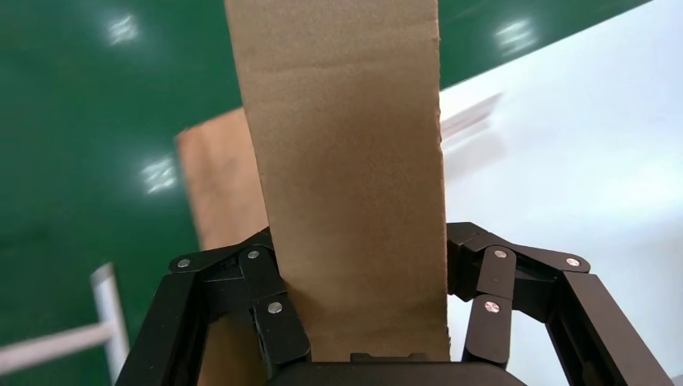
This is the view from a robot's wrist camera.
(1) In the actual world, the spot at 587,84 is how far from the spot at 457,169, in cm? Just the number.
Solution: 26.7
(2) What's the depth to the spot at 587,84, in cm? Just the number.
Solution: 60.3
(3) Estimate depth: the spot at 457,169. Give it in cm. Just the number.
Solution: 62.4
